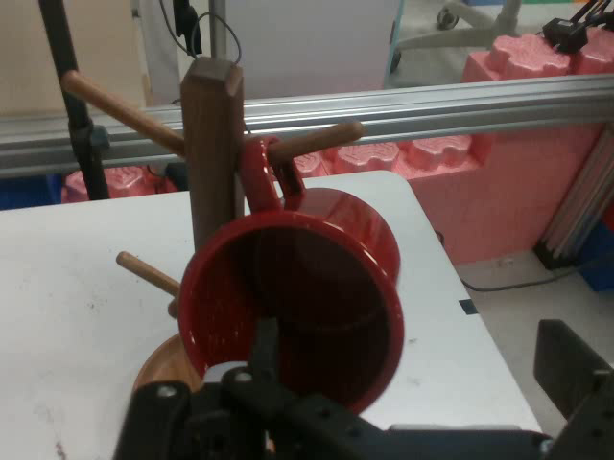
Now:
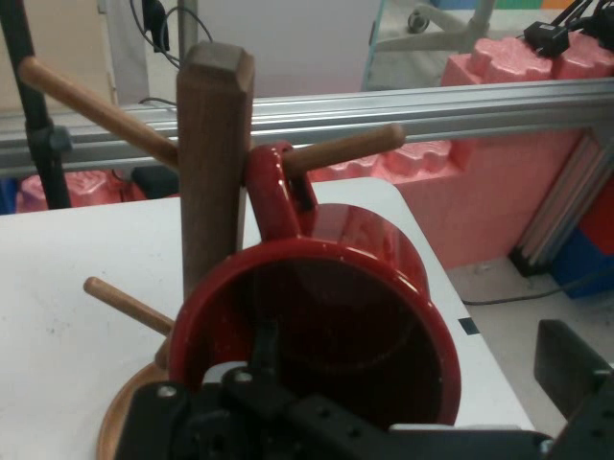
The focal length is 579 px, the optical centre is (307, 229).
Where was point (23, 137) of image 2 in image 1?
[67, 136]
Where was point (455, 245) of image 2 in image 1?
[477, 238]
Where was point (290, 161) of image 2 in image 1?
[273, 151]
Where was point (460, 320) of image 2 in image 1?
[460, 301]
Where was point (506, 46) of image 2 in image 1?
[524, 43]
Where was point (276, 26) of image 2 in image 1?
[300, 28]
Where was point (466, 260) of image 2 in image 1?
[490, 253]
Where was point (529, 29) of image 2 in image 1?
[547, 25]
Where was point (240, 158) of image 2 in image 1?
[232, 149]
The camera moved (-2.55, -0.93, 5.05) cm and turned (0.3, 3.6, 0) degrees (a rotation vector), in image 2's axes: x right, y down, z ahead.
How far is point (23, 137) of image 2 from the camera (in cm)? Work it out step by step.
In image 1: (67, 136)
Lens distortion: small
With the camera's turn undone = (67, 136) rotated by (-0.3, -3.6, 0) degrees = (23, 136)
Shift in y = 136 - 137 = -1 px, too small to triangulate
Depth by eye ≈ 72.7 cm
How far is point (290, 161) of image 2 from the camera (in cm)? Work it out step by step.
In image 1: (273, 151)
Lens distortion: small
With the camera's turn undone = (273, 151) rotated by (-0.3, -3.6, 0) degrees = (236, 154)
Shift in x = 236 - 290 = -54 px
Pixels from centre = 236 - 307 = -71 px
Depth = (focal length × move right - pixels from centre × move ahead) / shift = (579 × (-2.55) - (-71) × 5.05) / (-54) = (-1476.45 - (-358.55)) / (-54) = -1117.9 / (-54) = 20.7 cm
